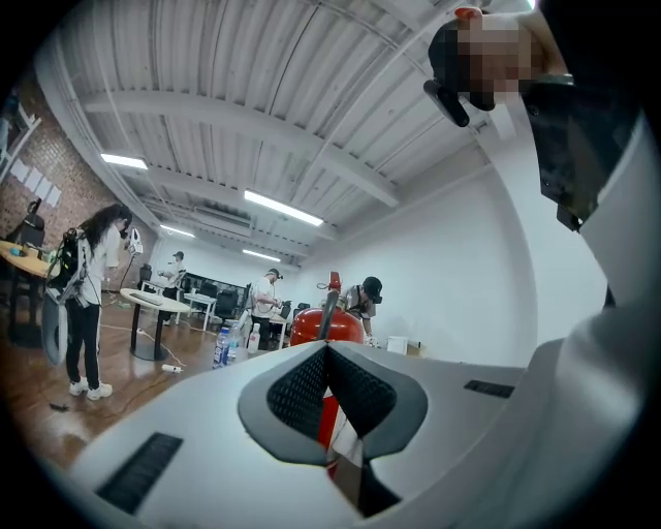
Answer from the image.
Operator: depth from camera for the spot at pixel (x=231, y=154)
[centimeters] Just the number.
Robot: 182.0
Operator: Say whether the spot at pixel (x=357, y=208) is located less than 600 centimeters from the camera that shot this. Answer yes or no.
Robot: yes
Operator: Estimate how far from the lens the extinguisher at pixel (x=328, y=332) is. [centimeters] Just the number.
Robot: 20.2
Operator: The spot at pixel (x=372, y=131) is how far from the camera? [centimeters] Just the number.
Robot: 144.1
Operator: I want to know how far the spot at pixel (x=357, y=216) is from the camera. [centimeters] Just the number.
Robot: 310.5
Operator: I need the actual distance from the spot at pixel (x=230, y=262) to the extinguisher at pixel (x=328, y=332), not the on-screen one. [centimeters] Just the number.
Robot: 548.2
